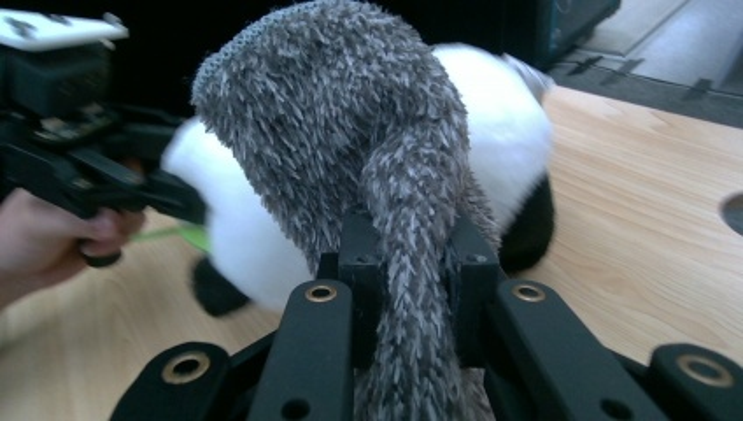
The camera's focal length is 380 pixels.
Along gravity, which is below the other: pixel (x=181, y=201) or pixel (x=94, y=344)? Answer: pixel (x=94, y=344)
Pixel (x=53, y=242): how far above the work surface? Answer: roughly 0.113 m
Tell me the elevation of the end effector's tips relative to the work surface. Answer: roughly 0.154 m
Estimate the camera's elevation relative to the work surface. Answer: roughly 0.241 m
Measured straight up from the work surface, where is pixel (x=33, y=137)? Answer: roughly 0.171 m
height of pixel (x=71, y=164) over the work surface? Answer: roughly 0.158 m
